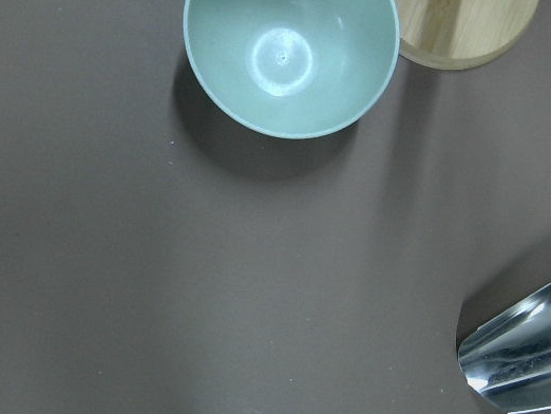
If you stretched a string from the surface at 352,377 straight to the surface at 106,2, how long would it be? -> approximately 31.9 cm
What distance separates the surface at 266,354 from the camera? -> approximately 34.8 cm
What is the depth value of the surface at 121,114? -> approximately 34.3 cm
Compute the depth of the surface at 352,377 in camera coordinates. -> approximately 35.4 cm
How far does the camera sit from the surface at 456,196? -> approximately 36.9 cm
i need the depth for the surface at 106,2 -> approximately 34.5 cm
